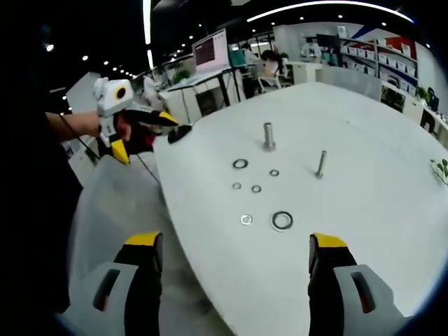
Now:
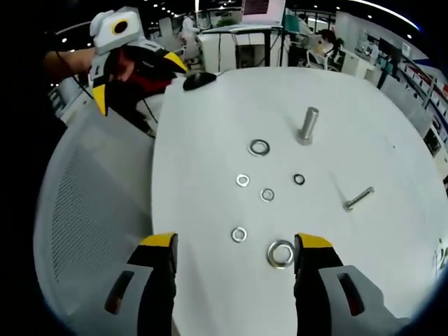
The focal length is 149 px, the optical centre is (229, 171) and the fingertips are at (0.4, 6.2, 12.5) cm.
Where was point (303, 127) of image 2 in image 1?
[266, 139]
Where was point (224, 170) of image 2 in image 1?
[220, 185]
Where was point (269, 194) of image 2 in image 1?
[257, 188]
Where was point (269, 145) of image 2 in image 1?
[246, 160]
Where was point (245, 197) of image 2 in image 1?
[241, 195]
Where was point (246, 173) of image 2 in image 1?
[236, 181]
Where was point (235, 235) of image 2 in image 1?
[243, 221]
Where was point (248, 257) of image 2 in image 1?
[258, 231]
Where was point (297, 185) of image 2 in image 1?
[275, 176]
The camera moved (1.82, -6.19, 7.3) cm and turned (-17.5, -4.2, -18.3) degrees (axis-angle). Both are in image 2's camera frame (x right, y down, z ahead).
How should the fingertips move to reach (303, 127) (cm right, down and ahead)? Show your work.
In image 1: (266, 139)
Lens distortion: too large to triangulate
Depth by eye ≈ 21.5 cm
Right of the camera ≈ 12.2 cm
Down from the camera ≈ -7.3 cm
From the fingertips = (right, down, depth) - fingertips = (12.2, -7.3, 21.5) - (0.4, 6.2, 12.5) = (11.8, -13.5, 9.0) cm
Is that point where the fingertips would close? no
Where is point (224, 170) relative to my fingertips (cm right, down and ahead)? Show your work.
In image 1: (220, 185)
Lens distortion: small
Without the rotation = (220, 185) rotated by (17.5, 4.2, 18.3) degrees = (234, 138)
Disparity in y = 138 - 170 = -32 px
Pixels from centre = 138 - 171 = -33 px
Depth = (focal length · move down - pixels from centre · move ahead) / disparity = (149 · (-6.19) - (-33) · 7.3) / (-32) = (-922.31 - (-240.9)) / (-32) = -681.41 / (-32) = 21.3 cm
Right of the camera = (x - centre x) · depth / focal length = (224 - 229) · 21.3 / 149 = -0.7 cm
Down from the camera = (y - centre y) · depth / focal length = (170 - 171) · 21.3 / 149 = -0.1 cm
From the fingertips = (right, down, depth) - fingertips = (-0.7, -0.1, 21.3) - (0.4, 6.2, 12.5) = (-1.1, -6.3, 8.8) cm
Is that point where the fingertips would close? no
